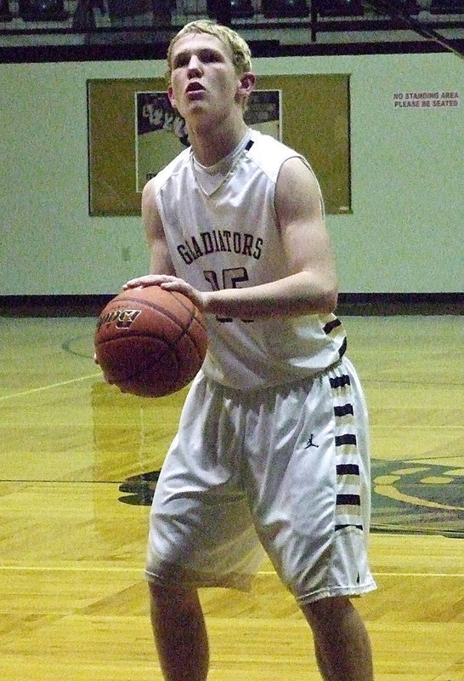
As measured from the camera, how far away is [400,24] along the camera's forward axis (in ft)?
82.7

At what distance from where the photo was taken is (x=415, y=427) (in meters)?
12.5

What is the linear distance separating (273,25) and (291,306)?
2221 centimetres

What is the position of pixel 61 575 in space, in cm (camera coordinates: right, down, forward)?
(-60, 82, 754)

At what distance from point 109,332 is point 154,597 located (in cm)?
65

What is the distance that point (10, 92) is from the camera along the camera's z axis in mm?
26417

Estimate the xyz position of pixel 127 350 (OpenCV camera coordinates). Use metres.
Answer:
(-0.22, 0.02, 4.49)

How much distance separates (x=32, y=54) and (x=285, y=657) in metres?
20.7

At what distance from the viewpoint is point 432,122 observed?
25.1 m

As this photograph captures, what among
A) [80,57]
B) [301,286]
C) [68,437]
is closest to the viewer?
[301,286]

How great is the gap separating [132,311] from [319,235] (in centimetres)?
42

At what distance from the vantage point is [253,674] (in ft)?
19.2

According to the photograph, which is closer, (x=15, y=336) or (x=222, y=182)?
(x=222, y=182)

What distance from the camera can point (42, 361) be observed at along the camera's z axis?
18517 millimetres

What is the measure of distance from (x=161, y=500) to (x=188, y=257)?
54cm

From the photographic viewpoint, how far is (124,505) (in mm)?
9309

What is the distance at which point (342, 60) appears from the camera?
2541 centimetres

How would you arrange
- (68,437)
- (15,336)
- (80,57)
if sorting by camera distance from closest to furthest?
1. (68,437)
2. (15,336)
3. (80,57)

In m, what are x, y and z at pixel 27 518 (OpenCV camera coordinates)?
(-0.85, 0.74, 8.98)

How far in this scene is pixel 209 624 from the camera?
6.58 meters

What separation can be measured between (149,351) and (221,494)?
1.38ft

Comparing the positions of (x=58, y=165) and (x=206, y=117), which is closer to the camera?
(x=206, y=117)

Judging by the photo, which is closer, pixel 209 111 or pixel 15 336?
pixel 209 111
